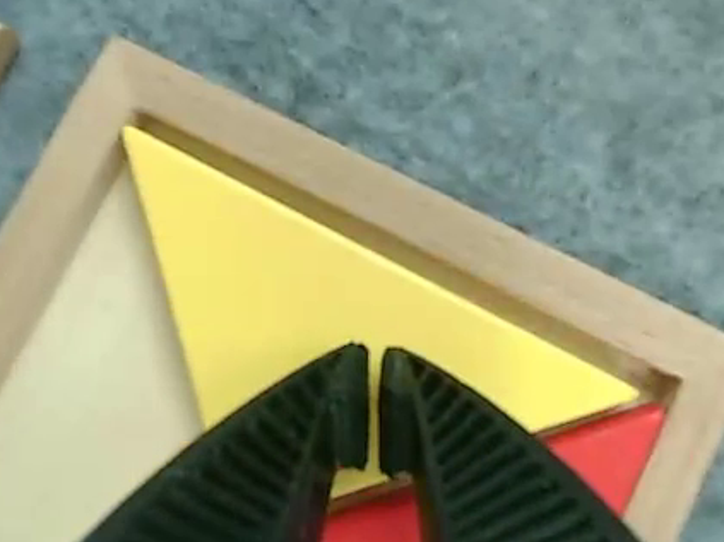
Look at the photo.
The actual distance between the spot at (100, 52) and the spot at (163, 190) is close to 3 centimeters.
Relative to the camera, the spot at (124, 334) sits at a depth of 14 centimeters.
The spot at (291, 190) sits 13 centimeters from the camera.
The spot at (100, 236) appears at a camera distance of 14 centimeters.
